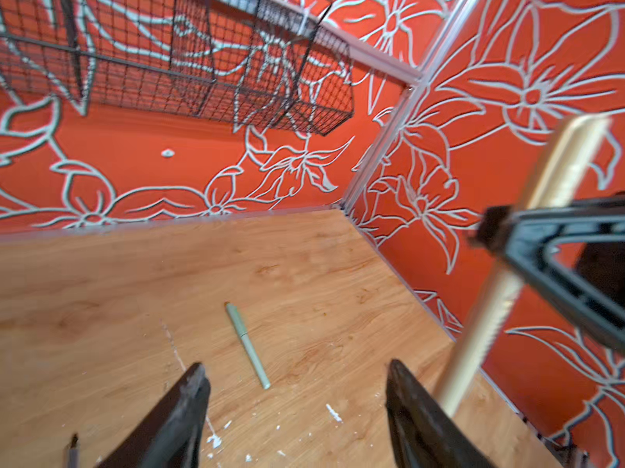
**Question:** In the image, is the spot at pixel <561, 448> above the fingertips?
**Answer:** No.

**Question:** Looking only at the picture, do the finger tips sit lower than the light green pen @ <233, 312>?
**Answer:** Yes.

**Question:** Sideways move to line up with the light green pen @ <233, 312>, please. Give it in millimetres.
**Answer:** 96 millimetres to the left.

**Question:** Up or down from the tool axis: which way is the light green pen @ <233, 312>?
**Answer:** In the tool frame, the vertical direction toward the light green pen @ <233, 312> is down.

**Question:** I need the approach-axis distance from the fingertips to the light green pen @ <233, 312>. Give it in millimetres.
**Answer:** The light green pen @ <233, 312> is 273 millimetres ahead.

